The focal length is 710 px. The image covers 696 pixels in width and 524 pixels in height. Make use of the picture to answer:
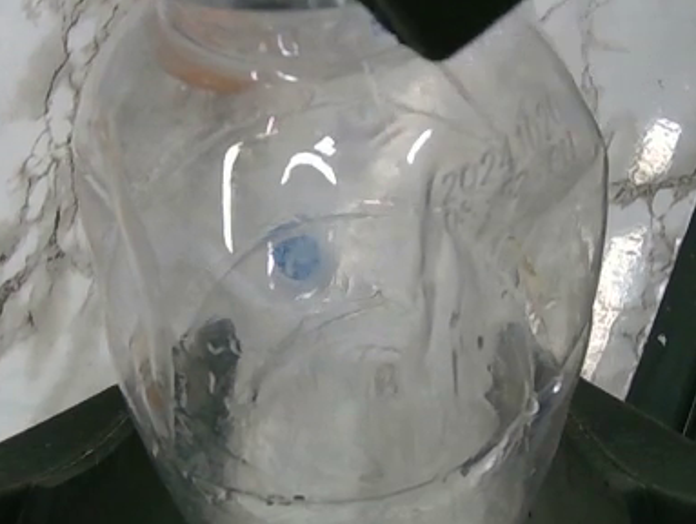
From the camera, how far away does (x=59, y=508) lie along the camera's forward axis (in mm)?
72

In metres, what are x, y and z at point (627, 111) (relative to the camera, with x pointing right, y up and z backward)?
(0.154, 0.082, -0.380)

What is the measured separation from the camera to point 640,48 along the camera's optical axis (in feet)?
1.274

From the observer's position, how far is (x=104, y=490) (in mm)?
84

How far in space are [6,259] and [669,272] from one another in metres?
0.342

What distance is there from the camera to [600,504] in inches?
2.86

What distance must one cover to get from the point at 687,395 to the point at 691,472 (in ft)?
1.018

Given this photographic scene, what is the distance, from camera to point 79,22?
1.323ft

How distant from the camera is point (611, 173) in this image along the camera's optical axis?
0.372 meters

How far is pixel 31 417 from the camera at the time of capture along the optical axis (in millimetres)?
355

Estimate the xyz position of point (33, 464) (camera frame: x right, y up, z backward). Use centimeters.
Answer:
(-3.4, -2.2, -8.0)

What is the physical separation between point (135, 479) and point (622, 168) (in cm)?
33.7

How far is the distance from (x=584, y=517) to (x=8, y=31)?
1.374 ft

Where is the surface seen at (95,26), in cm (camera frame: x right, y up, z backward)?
(-14.1, 13.1, -40.3)

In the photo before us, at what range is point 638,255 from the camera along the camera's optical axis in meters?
0.362

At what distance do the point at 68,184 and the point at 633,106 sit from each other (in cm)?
30.7

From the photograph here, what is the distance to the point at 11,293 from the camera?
0.369 meters

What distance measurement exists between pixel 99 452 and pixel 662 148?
36.1 cm
